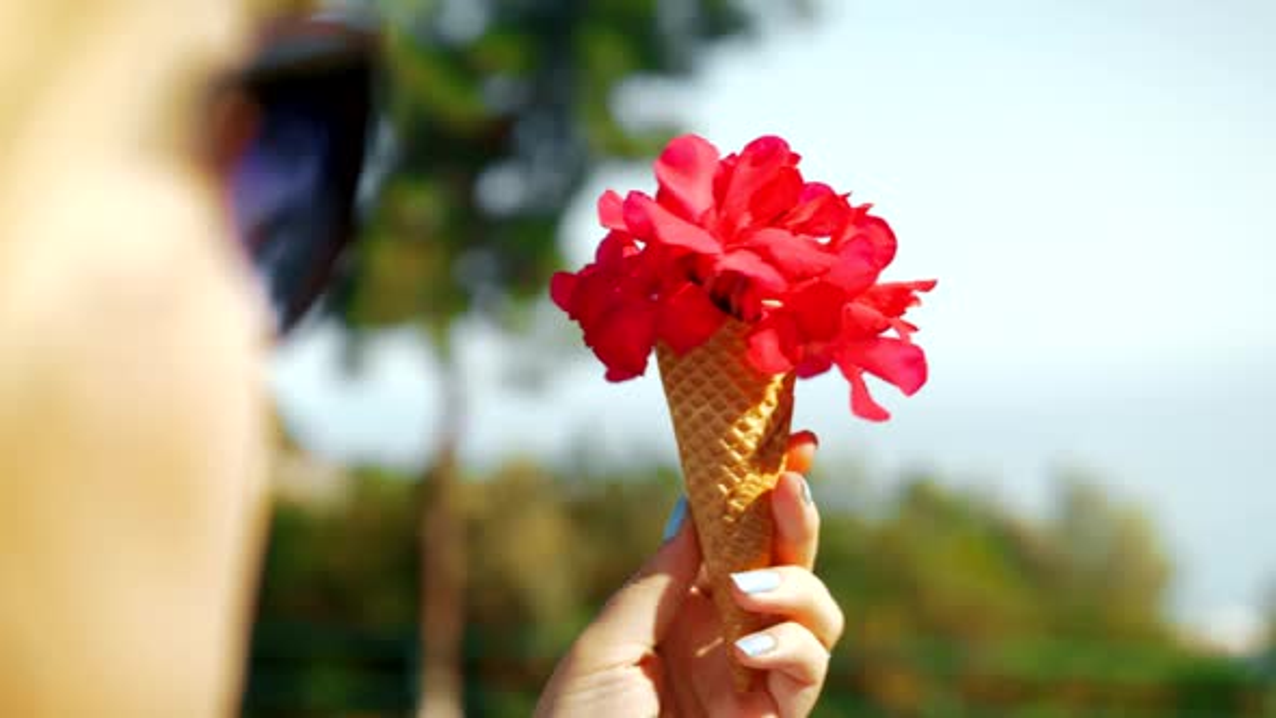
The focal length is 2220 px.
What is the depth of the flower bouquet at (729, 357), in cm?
68.6
